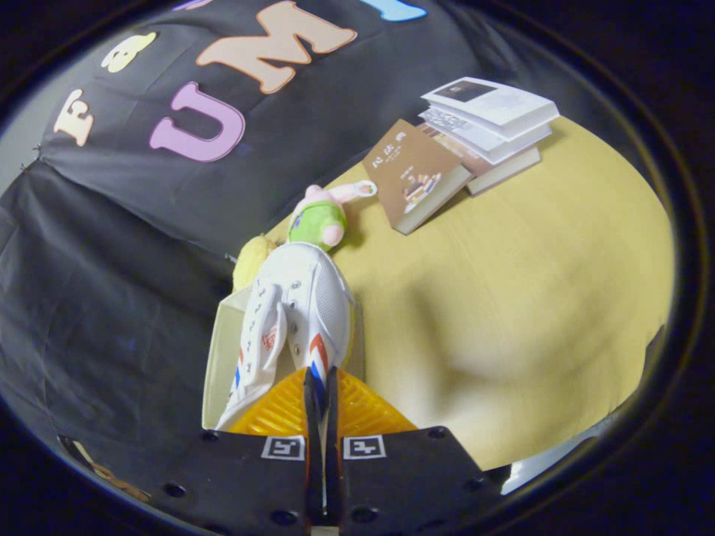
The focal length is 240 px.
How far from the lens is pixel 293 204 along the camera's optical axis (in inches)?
33.50

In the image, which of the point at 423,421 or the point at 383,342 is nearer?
the point at 423,421

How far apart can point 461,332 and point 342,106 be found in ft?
2.31

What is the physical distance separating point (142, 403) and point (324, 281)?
90.0 cm

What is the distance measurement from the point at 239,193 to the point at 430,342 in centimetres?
81.4

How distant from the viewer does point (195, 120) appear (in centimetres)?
49.6

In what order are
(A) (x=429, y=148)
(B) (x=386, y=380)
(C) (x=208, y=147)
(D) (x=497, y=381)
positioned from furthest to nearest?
(C) (x=208, y=147) → (A) (x=429, y=148) → (B) (x=386, y=380) → (D) (x=497, y=381)

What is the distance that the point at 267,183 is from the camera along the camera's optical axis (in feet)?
2.49

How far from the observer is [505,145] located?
0.26 m

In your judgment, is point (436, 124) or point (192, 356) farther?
point (192, 356)

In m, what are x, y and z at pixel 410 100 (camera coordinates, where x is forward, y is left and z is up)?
(0.541, -0.177, 0.559)

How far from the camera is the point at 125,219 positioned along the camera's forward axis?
65.0cm

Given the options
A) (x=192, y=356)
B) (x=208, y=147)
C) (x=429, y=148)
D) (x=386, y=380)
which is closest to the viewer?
(x=386, y=380)

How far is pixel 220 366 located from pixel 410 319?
0.33 meters

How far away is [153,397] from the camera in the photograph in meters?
0.49

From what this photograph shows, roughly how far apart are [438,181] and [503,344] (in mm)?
259

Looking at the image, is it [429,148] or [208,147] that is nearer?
[429,148]

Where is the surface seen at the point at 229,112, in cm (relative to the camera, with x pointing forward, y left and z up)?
(50.8, 35.3, 54.6)

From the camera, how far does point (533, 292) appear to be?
240 millimetres

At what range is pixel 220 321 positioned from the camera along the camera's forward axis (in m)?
0.38

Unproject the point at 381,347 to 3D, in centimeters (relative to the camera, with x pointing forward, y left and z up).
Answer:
(34.0, -3.8, -13.2)

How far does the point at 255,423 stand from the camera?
76 millimetres

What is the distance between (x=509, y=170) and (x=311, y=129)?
578mm
